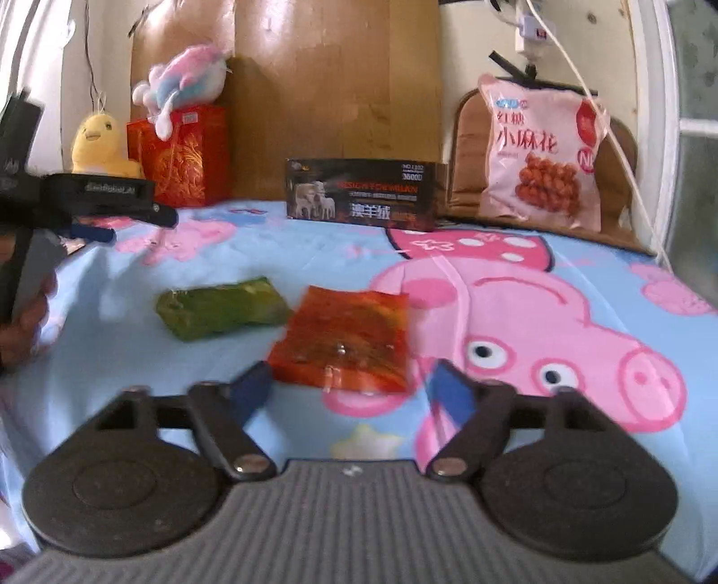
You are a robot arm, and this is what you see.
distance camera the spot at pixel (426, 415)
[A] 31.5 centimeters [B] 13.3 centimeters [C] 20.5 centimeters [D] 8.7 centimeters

[B]

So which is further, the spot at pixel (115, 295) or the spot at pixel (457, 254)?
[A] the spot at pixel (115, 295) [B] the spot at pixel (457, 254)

[B]

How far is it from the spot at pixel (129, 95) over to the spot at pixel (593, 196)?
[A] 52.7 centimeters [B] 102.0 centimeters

[B]

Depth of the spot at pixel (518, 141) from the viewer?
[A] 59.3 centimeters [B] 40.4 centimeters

[B]

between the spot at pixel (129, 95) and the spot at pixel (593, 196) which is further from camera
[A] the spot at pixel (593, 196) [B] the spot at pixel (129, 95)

[B]

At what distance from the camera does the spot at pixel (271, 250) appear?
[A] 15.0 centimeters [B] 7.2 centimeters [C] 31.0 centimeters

[C]

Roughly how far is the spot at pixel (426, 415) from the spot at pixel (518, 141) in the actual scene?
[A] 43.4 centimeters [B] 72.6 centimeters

[A]

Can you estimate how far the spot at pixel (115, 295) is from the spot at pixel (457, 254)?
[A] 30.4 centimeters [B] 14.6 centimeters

[A]

